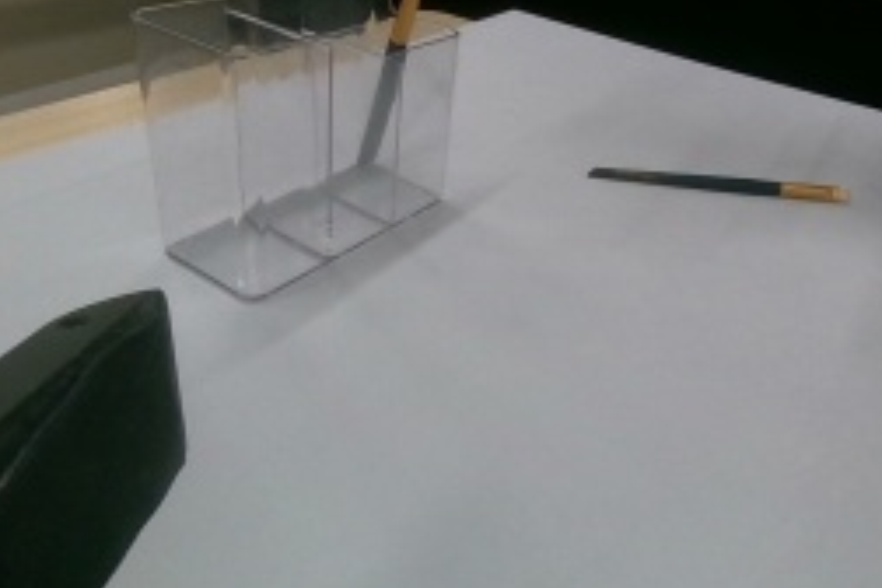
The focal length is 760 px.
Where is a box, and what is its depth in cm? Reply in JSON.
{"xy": [299, 113], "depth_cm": 27.7}
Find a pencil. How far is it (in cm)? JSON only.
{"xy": [803, 190], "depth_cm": 42.6}
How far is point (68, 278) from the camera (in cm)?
30.1
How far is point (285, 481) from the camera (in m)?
0.23
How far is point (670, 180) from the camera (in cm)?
42.6
